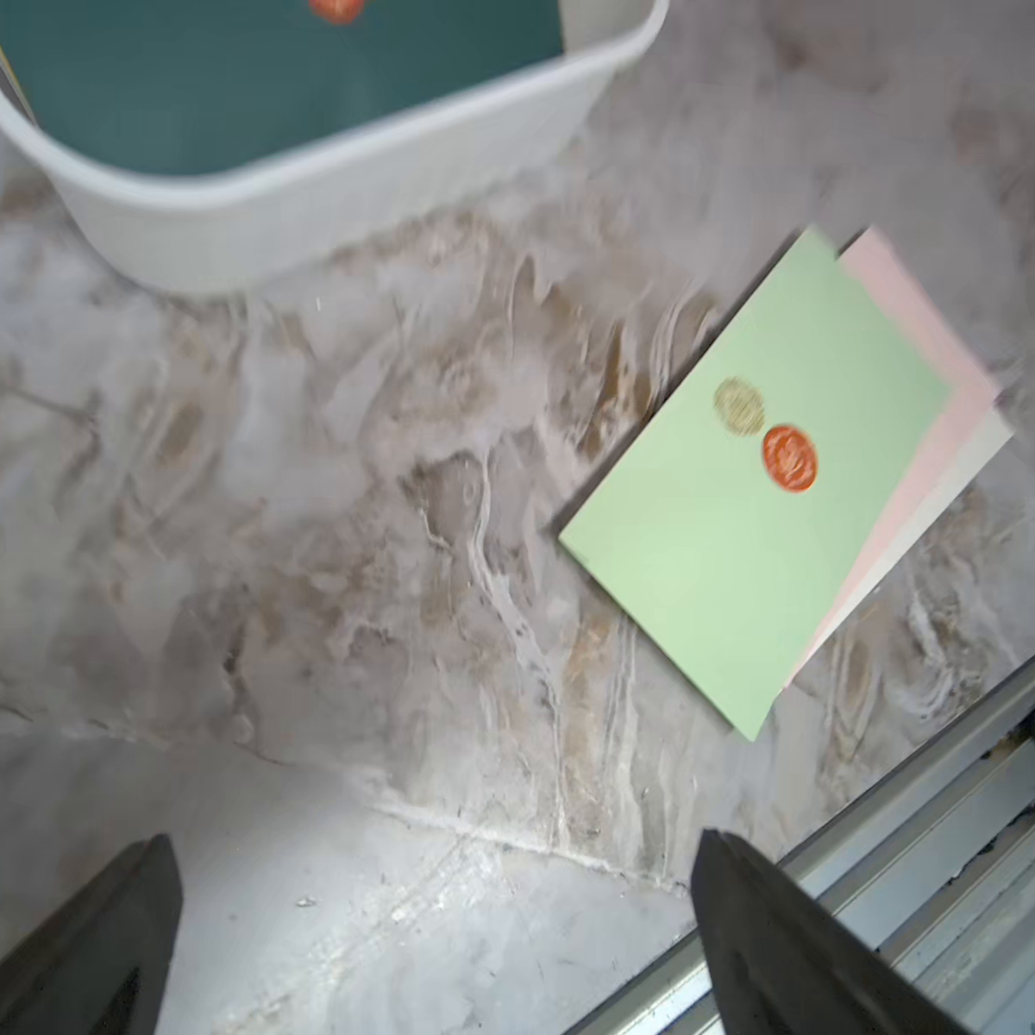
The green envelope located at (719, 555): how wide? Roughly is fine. 116 millimeters
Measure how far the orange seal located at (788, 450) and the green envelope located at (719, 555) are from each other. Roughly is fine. 68 millimeters
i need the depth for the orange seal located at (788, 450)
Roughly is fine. 277 millimeters
